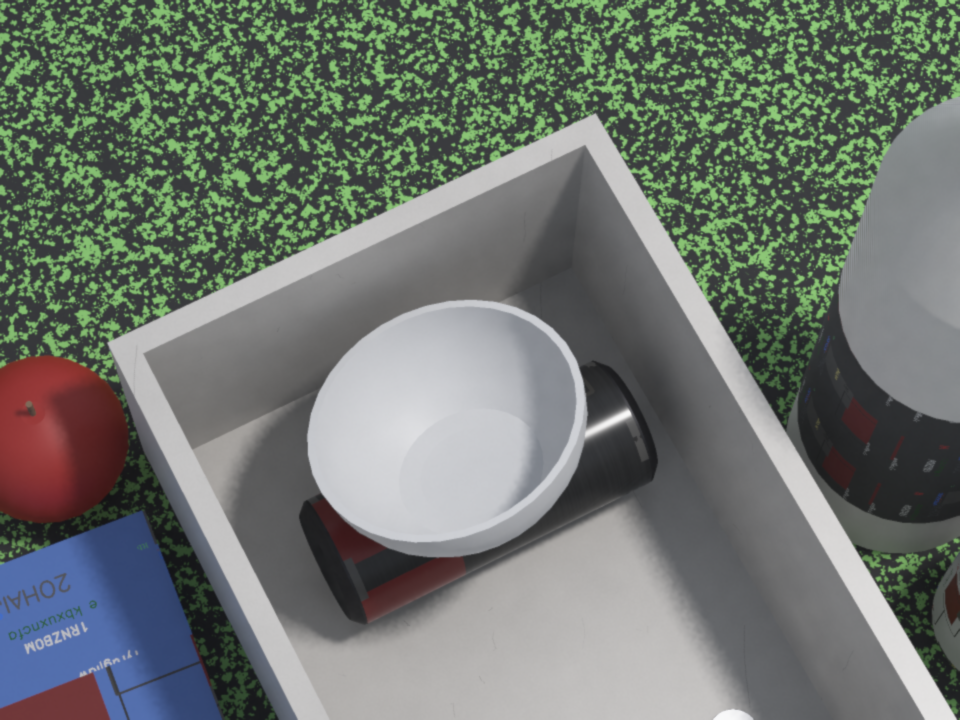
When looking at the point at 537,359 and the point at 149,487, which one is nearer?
the point at 537,359

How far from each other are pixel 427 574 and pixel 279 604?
7.0 centimetres

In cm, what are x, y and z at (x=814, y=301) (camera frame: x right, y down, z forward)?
(13.8, -2.4, 107.9)

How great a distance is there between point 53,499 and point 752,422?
0.888ft

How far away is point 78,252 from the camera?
108.3 cm

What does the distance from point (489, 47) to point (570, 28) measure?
0.04 metres

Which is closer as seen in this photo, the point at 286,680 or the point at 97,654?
the point at 286,680

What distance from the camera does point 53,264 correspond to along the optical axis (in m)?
1.08

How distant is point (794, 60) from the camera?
1118 millimetres

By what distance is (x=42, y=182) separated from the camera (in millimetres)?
1094

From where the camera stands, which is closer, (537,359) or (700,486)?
(537,359)

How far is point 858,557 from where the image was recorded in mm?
914

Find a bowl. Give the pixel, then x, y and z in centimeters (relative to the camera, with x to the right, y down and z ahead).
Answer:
(449, 428), at (-1.2, 2.6, 99.6)

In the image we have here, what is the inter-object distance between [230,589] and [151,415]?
0.07 metres

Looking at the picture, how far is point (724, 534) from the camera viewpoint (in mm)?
1039

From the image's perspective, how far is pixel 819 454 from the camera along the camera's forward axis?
996 millimetres

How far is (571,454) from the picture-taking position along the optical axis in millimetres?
930

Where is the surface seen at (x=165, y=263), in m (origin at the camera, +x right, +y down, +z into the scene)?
(-0.130, -0.040, 1.081)
